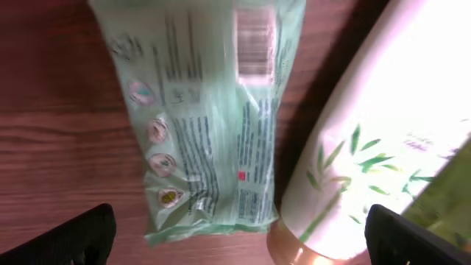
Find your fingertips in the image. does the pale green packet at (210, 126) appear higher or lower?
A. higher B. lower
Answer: A
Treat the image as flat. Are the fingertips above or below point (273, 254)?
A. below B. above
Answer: B
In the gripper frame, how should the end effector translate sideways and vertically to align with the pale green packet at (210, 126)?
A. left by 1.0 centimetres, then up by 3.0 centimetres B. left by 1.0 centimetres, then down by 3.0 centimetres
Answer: A
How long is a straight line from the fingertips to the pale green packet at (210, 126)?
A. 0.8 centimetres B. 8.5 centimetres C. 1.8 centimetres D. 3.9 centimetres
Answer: D
